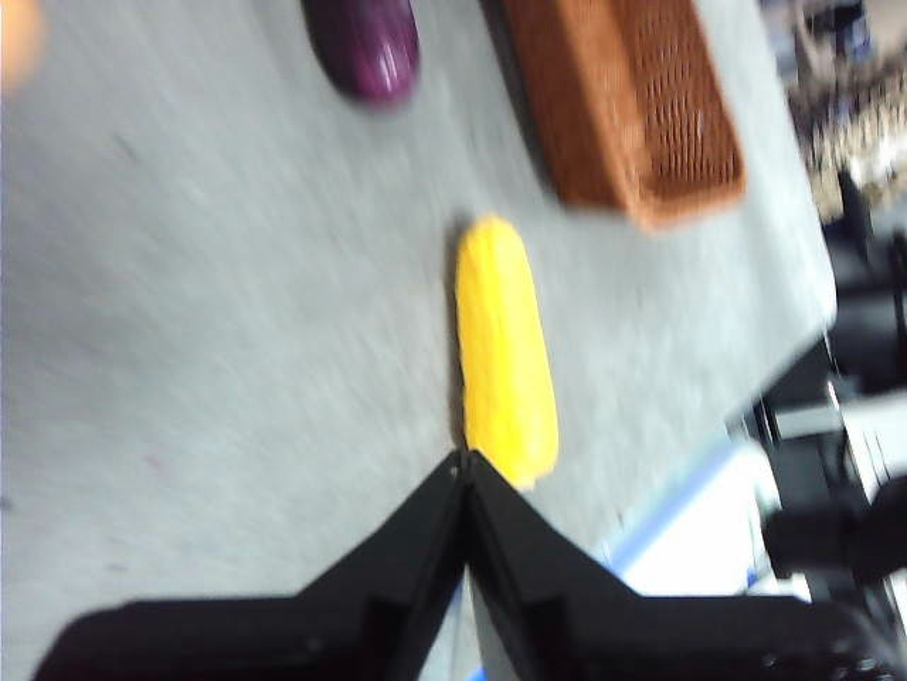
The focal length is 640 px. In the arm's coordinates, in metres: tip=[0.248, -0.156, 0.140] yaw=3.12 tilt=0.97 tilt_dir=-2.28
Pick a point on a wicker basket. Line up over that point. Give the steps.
Wicker basket: pixel (638, 135)
Where the gripper would land: (212, 510)
Offset right in the picture ≈ 0.285 m
Offset up in the picture ≈ 0.289 m
Picture right, in the arm's axes = (cos(yaw), sin(yaw)) = (cos(3.12), sin(3.12)) = (-1.000, 0.022)
Picture up, in the arm's axes = (-sin(yaw), cos(yaw)) = (-0.022, -1.000)
Move = offset right * picture right + offset up * picture up = 0.285 * (-1.000, 0.022) + 0.289 * (-0.022, -1.000) = (-0.291, -0.283) m
New position = tip + move = (0.248, -0.156) + (-0.291, -0.283) = (-0.043, -0.439) m
Distance to move = sqrt((-0.291)^2 + (-0.283)^2) = 0.406 m
Lined up before the move (within 0.02 m)? 0.406 >= 0.02, so no
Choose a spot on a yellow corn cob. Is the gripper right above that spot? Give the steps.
Yellow corn cob: pixel (508, 393)
Where the gripper would land: (212, 510)
Offset right in the picture ≈ 0.116 m
Offset up in the picture ≈ 0.056 m
Picture right, in the arm's axes = (cos(yaw), sin(yaw)) = (cos(3.12), sin(3.12)) = (-1.000, 0.022)
Picture up, in the arm's axes = (-sin(yaw), cos(yaw)) = (-0.022, -1.000)
Move = offset right * picture right + offset up * picture up = 0.116 * (-1.000, 0.022) + 0.056 * (-0.022, -1.000) = (-0.117, -0.053) m
New position = tip + move = (0.248, -0.156) + (-0.117, -0.053) = (0.131, -0.209) m
Distance to move = sqrt((-0.117)^2 + (-0.053)^2) = 0.128 m
Lined up (within 0.02 m)? 0.128 >= 0.02, so no
